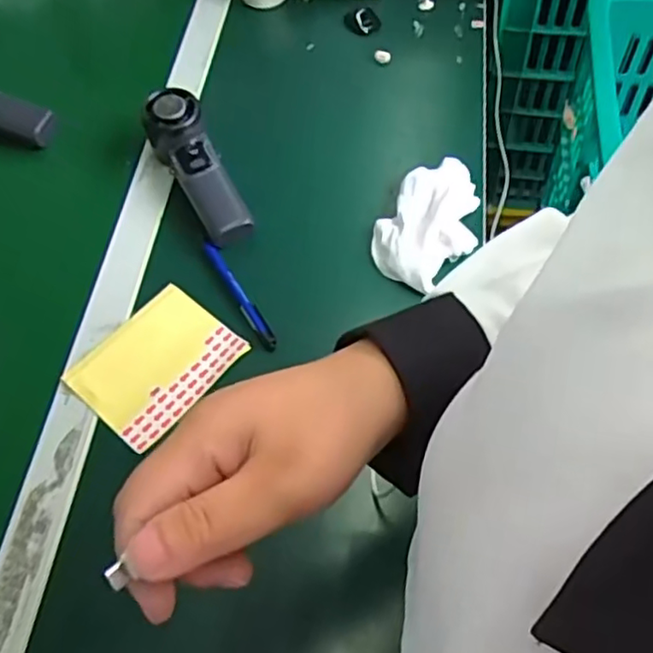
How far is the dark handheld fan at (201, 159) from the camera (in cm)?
60.8
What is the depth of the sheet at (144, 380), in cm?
53.0
